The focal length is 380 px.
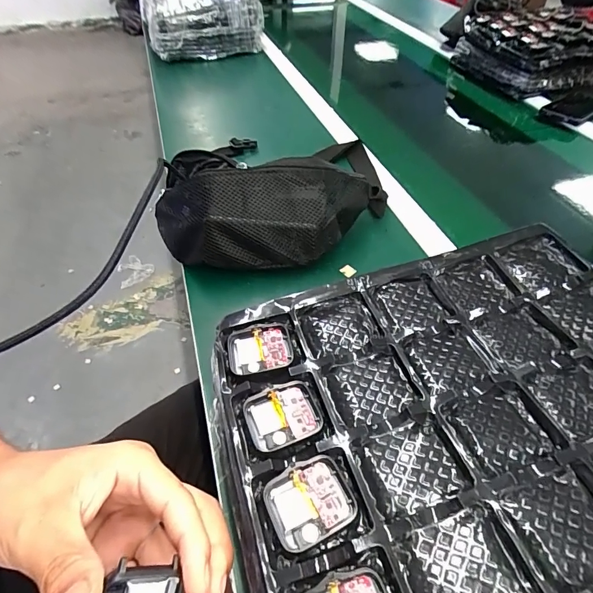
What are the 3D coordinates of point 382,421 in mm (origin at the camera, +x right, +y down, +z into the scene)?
(52, 75, 230)

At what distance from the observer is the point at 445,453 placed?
213 mm

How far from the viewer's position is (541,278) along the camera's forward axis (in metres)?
0.298

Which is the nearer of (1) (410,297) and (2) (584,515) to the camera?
(2) (584,515)

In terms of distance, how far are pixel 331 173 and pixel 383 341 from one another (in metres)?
0.274

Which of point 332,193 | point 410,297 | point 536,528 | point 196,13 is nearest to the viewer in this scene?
point 536,528

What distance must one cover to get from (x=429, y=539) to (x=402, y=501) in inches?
0.78

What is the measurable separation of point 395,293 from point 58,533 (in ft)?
0.799

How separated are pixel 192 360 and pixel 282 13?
4.265 feet

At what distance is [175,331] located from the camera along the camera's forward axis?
4.225ft

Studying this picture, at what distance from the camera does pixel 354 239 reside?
50.3cm

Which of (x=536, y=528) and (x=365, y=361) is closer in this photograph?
(x=536, y=528)

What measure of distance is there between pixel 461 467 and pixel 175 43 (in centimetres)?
104.7

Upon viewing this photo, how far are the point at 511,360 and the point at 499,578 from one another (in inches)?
4.93

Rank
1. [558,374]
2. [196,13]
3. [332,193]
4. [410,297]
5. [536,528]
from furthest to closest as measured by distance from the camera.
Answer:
[196,13]
[332,193]
[410,297]
[558,374]
[536,528]

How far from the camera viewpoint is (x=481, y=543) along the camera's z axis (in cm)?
18.5

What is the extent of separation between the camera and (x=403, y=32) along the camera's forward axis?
1095 mm

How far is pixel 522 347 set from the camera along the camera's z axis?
0.851 feet

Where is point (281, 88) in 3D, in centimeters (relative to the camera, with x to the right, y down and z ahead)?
(-3.3, -46.3, 85.3)

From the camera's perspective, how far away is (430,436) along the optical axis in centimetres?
22.0

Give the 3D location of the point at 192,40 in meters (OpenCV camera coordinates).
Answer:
(-0.247, -0.611, 0.913)

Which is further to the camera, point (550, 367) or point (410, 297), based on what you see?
point (410, 297)

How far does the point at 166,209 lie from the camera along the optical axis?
0.474m
